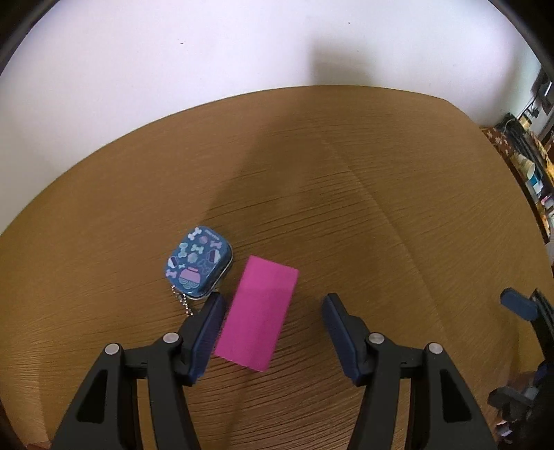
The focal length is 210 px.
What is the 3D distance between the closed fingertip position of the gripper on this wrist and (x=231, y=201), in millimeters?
74

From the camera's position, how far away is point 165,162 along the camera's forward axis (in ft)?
0.562

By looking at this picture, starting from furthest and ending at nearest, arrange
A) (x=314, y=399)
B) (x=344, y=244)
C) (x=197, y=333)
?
(x=344, y=244), (x=314, y=399), (x=197, y=333)

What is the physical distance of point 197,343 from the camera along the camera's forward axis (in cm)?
7.0

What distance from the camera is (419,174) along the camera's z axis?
165 mm

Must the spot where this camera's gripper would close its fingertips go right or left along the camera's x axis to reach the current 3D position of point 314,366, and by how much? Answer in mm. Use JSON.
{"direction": "right", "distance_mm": 23}

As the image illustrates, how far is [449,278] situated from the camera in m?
0.125

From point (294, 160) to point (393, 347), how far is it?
0.151m

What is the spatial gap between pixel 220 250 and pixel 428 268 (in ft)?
0.481

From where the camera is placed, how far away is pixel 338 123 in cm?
19.1

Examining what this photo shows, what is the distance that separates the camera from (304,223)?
0.144m

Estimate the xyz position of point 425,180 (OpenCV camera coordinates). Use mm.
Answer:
(145, -57, 162)

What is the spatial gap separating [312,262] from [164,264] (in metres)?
0.101

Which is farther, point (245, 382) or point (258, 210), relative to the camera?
point (258, 210)

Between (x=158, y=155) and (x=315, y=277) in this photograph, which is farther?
(x=158, y=155)

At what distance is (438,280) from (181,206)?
0.205m

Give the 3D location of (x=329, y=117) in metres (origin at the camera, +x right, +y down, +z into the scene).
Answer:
(0.058, -0.132, 0.197)

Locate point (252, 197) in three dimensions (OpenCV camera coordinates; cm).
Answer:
(-1.7, -3.1, 15.3)

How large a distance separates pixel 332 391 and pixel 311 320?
0.049 m

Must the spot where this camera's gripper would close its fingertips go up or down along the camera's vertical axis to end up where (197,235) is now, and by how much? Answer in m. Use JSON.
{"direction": "up", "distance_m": 0.037}

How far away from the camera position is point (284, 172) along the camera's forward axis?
6.40 inches

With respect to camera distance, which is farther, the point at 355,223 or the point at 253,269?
the point at 355,223

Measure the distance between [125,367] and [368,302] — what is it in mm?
134

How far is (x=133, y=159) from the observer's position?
17.7cm

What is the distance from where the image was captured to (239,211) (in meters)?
0.149

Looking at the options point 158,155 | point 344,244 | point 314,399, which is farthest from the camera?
point 158,155

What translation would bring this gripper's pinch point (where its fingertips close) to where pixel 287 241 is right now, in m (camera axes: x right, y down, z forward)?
(0.008, -0.034, 0.009)
